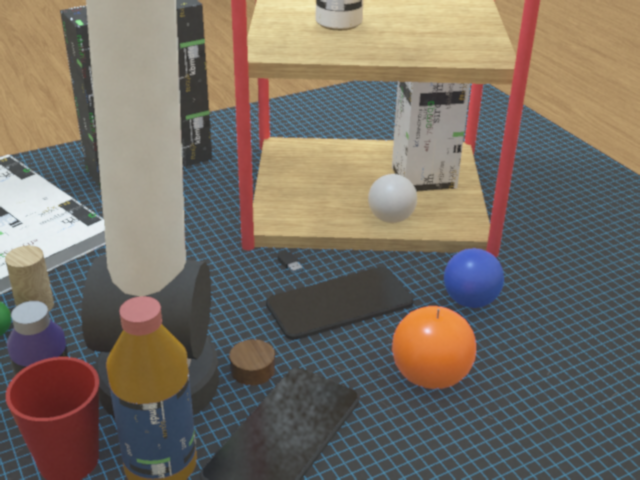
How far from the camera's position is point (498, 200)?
0.952 metres

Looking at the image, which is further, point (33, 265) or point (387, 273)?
point (387, 273)

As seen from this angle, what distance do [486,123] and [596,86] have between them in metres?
2.252

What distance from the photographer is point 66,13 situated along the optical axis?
3.322 ft

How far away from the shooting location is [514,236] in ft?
3.382

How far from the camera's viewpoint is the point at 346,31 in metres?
0.948

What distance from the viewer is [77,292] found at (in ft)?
3.049

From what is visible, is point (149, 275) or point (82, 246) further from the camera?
point (82, 246)

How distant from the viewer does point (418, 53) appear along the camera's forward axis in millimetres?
900

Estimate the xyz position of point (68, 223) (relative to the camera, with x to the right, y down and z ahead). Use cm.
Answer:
(-29.4, -1.9, 100.4)

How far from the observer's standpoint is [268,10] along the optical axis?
998mm

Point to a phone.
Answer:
[284,430]

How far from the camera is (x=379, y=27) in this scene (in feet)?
3.146

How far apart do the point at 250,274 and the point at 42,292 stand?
22.2cm

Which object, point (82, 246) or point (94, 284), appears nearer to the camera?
point (94, 284)

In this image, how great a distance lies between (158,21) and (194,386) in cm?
32.1

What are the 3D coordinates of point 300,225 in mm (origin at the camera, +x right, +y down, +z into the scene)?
(-23, -17, 1013)

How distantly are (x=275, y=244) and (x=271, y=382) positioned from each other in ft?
0.733

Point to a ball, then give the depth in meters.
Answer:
(473, 278), 0.879 meters
